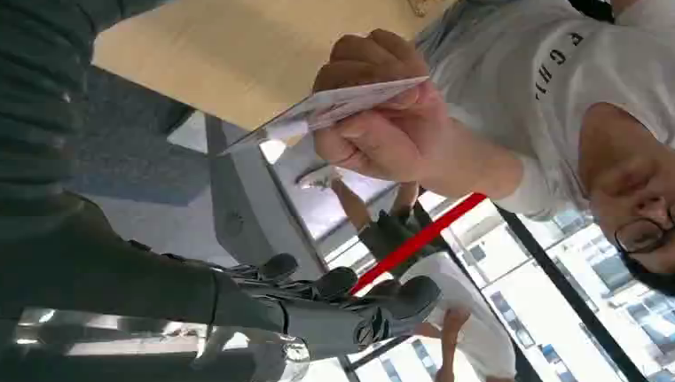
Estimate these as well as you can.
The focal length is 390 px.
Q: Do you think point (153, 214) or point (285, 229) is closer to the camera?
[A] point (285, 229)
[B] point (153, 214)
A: A
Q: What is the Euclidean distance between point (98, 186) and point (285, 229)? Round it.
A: 3 feet
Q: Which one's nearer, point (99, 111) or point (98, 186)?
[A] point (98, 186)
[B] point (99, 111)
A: B
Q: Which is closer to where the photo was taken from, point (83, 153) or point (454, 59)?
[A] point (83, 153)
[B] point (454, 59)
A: B
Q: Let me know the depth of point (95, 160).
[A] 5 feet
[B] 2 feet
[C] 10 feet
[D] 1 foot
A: A
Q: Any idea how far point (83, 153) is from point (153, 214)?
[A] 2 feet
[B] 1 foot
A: A
